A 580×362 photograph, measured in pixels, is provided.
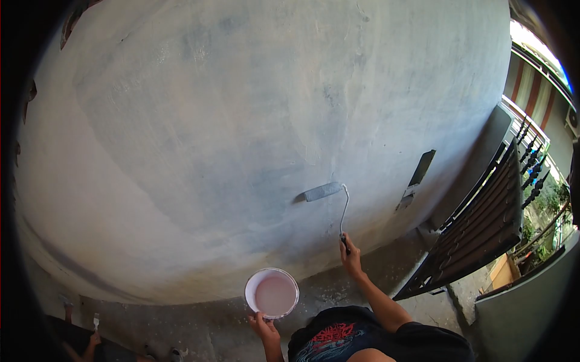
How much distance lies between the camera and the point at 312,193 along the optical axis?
21.51 inches

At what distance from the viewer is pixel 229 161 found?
0.40m

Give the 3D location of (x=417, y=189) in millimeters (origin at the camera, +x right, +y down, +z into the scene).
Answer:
(629, 32, 855)

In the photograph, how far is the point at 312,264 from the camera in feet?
3.67

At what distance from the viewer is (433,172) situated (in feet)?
2.59

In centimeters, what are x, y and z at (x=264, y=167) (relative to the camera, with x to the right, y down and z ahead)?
(-8.7, -3.9, 45.5)

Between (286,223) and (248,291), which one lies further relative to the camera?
(286,223)

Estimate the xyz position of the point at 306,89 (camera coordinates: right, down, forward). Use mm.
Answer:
(14, -187, 339)

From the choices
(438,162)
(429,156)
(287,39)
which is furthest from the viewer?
(438,162)

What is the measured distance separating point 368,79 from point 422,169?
0.58 metres

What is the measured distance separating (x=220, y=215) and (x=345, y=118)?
44.6cm

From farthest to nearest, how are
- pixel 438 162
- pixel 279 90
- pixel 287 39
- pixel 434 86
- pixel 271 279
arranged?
1. pixel 438 162
2. pixel 271 279
3. pixel 434 86
4. pixel 279 90
5. pixel 287 39

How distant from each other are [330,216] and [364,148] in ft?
1.09

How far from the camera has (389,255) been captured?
139.0cm

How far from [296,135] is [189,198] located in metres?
0.32

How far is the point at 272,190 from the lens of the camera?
523 millimetres

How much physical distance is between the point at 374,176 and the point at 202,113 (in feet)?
1.86

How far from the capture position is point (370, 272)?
1.32 metres

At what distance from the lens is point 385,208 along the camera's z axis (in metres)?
0.87

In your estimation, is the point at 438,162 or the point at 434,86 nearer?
the point at 434,86

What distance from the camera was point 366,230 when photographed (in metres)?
1.00

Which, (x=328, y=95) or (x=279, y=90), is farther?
(x=328, y=95)

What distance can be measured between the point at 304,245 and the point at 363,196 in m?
0.36
